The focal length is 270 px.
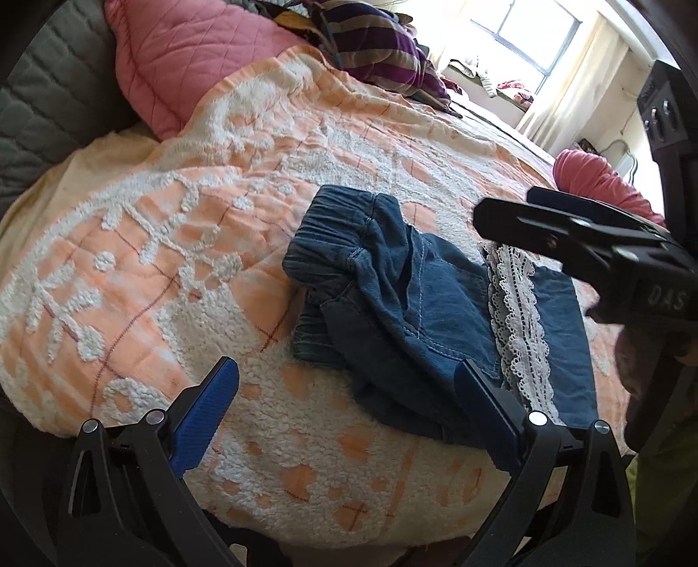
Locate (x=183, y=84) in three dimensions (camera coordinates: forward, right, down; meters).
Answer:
(0.205, -0.195, -0.243)

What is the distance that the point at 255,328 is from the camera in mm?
140

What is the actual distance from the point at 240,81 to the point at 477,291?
359 millimetres

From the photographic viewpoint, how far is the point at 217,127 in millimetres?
227

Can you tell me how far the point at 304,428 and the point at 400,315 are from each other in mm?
75

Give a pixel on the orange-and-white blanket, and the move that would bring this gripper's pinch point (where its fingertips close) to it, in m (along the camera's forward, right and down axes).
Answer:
(183, 227), offset (0.038, -0.120, -0.079)

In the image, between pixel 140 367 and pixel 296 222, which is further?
pixel 296 222

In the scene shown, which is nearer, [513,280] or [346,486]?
[346,486]

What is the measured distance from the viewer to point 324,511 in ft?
0.34

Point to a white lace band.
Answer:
(517, 323)

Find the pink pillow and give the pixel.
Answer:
(188, 57)

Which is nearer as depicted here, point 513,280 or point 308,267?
point 308,267

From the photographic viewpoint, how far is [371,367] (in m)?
0.12

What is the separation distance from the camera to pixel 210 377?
8.7 cm

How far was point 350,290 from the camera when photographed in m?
0.13

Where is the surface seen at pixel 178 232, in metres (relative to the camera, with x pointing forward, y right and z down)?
(0.165, -0.122, -0.040)

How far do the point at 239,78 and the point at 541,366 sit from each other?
444 millimetres

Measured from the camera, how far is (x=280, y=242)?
0.18 metres

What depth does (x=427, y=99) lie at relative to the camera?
66.3 centimetres

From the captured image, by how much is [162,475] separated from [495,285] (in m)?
0.25
